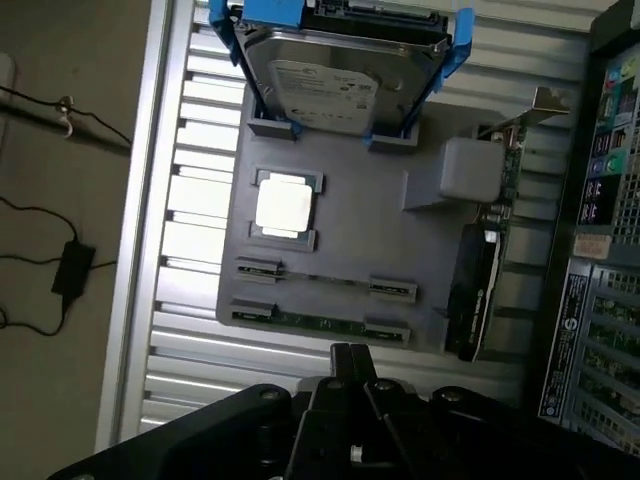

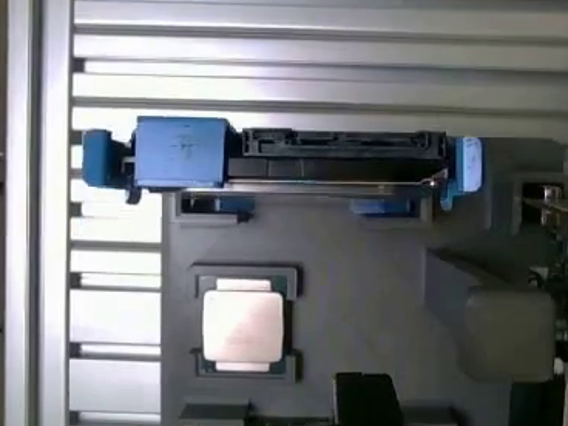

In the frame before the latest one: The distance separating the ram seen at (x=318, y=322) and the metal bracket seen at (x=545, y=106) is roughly 22cm.
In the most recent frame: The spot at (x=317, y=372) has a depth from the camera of 33cm.
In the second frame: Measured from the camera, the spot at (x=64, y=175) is 35cm away.
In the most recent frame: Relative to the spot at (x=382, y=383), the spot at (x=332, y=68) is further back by 19cm.
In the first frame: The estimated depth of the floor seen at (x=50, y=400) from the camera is 123cm.
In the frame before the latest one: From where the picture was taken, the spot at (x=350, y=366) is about 13cm away.
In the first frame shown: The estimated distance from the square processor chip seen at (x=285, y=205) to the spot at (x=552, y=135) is 23cm.
